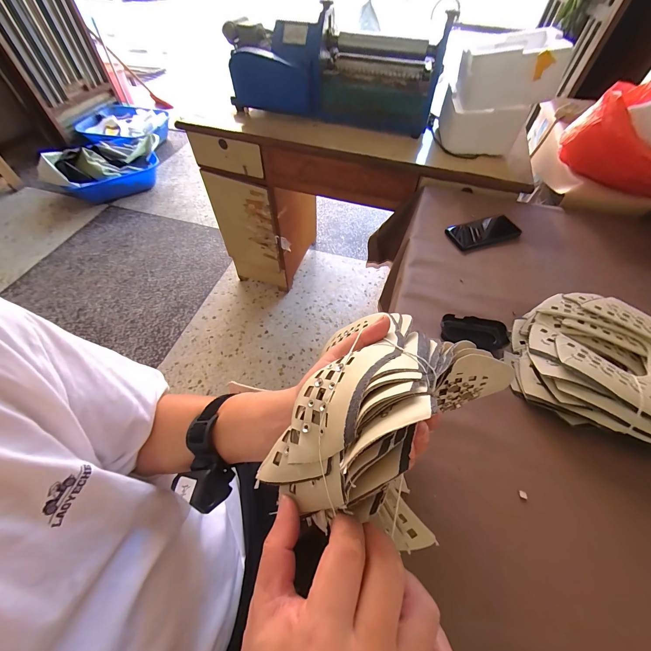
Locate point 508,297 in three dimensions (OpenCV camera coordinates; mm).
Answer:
(361, -56, 564)

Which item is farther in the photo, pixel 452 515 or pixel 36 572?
pixel 452 515

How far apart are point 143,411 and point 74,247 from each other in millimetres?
1858

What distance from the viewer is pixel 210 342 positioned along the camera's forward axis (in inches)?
51.16

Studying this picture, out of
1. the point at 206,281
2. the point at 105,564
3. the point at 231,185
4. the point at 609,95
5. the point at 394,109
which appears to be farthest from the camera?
the point at 206,281

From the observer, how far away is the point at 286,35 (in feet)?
2.608

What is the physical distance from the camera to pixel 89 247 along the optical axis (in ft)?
5.291

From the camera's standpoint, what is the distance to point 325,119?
962mm

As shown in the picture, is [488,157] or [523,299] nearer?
[523,299]

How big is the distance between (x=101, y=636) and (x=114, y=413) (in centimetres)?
18.0

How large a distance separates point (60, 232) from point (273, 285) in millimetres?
1335

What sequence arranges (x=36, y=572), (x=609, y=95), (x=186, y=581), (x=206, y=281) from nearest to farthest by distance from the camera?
(x=36, y=572)
(x=186, y=581)
(x=609, y=95)
(x=206, y=281)

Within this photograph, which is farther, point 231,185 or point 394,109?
point 231,185

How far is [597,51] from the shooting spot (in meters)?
1.002

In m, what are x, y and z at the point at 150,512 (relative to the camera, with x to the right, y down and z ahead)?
(-0.188, 0.201, 0.307)

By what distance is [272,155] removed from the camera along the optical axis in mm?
894

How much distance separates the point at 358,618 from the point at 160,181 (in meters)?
2.425

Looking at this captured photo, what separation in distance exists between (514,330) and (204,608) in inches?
23.80

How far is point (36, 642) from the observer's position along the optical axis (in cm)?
19.0

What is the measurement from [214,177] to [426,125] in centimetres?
73.7

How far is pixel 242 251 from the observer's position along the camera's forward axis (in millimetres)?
1298

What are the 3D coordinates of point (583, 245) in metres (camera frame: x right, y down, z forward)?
(0.591, -0.184, 0.654)

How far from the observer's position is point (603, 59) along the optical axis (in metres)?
1.014
